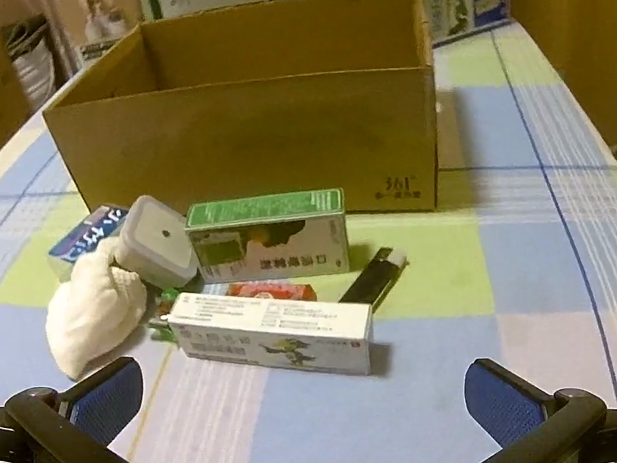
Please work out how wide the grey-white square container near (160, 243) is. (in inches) 2.8 inches.
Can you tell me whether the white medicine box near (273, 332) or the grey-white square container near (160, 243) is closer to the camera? The white medicine box.
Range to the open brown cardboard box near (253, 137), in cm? 37.9 centimeters.
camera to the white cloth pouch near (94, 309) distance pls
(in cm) 32.4 centimeters.
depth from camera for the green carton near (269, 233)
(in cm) 35.1 centimeters.
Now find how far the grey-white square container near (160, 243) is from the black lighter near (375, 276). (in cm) 16.4 centimeters.
